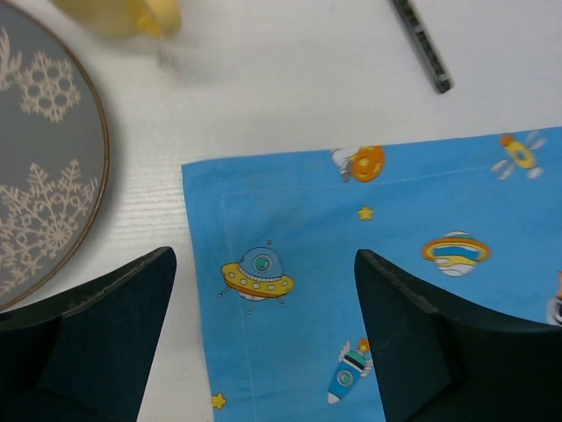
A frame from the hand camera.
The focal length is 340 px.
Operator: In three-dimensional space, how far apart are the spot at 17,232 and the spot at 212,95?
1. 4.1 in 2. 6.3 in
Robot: 2.
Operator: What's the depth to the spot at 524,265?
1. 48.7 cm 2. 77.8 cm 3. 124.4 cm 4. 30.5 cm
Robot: 4.
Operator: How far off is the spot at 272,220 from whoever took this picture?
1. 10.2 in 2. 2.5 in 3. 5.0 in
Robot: 1.
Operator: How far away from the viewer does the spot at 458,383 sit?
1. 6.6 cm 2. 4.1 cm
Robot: 1.
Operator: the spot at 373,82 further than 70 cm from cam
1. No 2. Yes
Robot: 1.
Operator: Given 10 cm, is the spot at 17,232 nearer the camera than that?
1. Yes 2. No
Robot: 2.
